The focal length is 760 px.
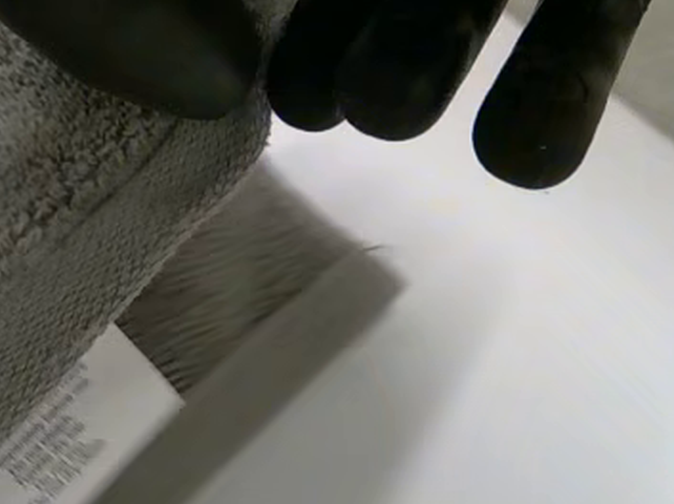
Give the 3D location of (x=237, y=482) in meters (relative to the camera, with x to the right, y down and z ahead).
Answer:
(-0.036, 0.081, 0.273)

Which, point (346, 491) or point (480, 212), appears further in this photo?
point (480, 212)

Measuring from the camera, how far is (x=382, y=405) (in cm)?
30.9

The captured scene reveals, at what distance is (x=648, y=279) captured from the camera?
1.385ft

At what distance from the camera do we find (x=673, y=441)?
36.1cm

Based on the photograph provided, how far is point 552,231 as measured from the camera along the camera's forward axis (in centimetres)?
40.8

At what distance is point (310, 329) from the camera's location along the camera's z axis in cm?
31.8

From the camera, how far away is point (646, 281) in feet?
1.378

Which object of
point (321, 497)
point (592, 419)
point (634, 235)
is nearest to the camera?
point (321, 497)

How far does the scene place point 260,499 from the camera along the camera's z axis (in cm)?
27.2

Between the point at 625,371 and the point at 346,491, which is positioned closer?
the point at 346,491

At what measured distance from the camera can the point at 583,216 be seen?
429mm

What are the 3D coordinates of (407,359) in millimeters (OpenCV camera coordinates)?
(29, 45, 325)

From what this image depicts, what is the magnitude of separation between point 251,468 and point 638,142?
359 millimetres

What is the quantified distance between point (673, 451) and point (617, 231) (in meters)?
0.129

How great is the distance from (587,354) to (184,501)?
0.672 ft

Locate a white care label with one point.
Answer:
(44, 462)
